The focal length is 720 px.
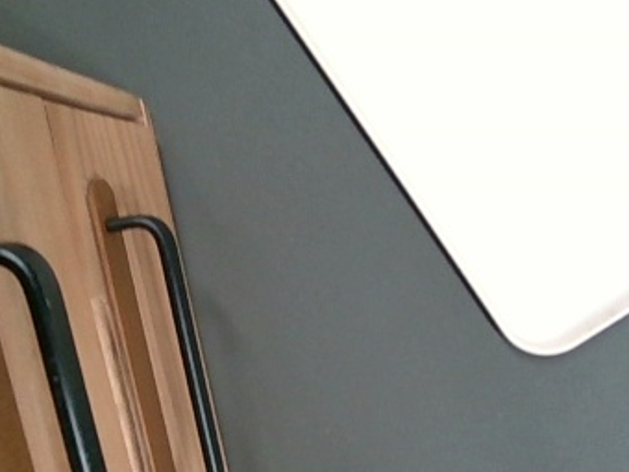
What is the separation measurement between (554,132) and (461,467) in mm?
240

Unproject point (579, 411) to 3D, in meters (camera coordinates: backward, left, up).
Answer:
(-0.488, -0.186, -0.123)

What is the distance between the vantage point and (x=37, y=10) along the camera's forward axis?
49.9cm

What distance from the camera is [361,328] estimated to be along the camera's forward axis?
0.498 m

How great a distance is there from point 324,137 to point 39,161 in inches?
8.55

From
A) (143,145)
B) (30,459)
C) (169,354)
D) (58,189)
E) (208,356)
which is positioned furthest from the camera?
(208,356)

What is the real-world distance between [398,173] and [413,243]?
0.049m

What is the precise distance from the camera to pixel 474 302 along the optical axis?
0.489m

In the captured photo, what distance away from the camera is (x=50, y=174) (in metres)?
0.324

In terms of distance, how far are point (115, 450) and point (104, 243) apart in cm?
10.4

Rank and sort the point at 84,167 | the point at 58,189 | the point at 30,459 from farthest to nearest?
the point at 84,167 → the point at 58,189 → the point at 30,459

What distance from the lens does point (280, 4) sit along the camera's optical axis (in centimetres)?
47.9

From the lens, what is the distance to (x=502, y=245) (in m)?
0.482

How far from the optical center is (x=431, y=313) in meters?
0.492

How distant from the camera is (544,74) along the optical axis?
0.472 m

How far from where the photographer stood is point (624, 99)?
46.8 cm

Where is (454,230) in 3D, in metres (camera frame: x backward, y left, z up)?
(-0.483, -0.094, 0.003)

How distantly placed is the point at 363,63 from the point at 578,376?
0.846ft

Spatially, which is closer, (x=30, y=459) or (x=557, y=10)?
(x=30, y=459)

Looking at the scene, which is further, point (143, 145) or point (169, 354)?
point (143, 145)

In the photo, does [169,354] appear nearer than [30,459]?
No

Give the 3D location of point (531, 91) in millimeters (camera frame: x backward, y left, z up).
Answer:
(-473, -141, 92)

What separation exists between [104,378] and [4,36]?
28.7 centimetres
